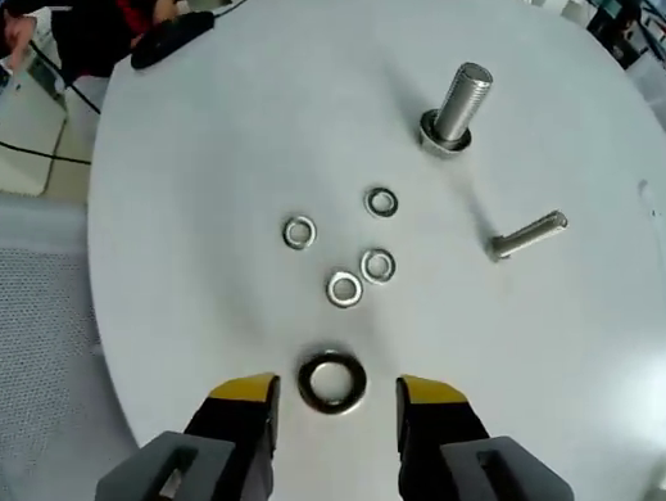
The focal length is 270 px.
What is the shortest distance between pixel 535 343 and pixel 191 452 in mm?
187

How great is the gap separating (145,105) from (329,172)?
7.78 inches

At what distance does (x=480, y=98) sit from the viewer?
0.362 ft

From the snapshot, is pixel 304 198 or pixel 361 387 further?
pixel 304 198

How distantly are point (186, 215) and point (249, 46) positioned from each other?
0.179 meters

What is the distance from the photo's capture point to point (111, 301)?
0.141 meters

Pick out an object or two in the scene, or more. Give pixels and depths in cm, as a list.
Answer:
- large bolt (461, 103): 11.8 cm
- small bolt (530, 234): 11.0 cm

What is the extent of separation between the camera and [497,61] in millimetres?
199

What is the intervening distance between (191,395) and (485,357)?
173 mm

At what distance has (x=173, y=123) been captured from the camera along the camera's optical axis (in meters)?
0.176

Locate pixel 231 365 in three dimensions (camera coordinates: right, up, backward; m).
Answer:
(-0.055, -0.063, -0.132)

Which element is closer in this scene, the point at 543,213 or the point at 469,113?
the point at 469,113

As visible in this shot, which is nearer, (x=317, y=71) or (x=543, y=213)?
(x=543, y=213)

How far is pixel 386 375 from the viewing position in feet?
0.430

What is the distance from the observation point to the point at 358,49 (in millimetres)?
194

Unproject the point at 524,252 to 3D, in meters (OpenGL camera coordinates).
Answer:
(0.125, 0.000, -0.147)

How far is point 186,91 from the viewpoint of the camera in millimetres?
186

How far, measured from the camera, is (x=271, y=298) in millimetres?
142
